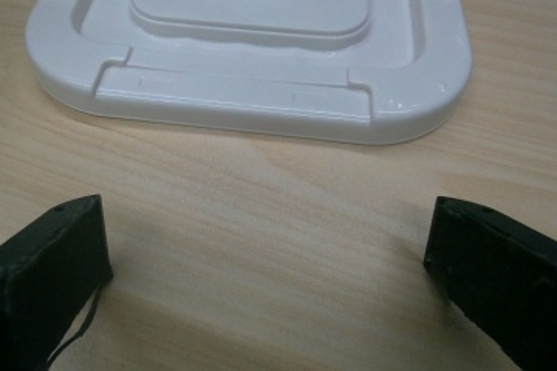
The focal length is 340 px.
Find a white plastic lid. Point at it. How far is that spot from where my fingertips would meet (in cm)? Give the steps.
Where the fingertips would meet: pixel (262, 205), depth ≈ 11.2 cm
White plastic lid: pixel (249, 65), depth ≈ 12.7 cm
Ahead = object depth - fingertip depth = 12.7 - 11.2 = 1.5 cm
Right of the fingertips ≈ -0.4 cm
Down from the fingertips ≈ -5.2 cm
Distance = √(ahead² + right² + down²) = √(1.5² + (-0.4)² + (-5.2)²) = 5.4 cm
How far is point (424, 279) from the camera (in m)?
0.10
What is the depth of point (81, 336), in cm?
8.9
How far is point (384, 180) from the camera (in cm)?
11.1
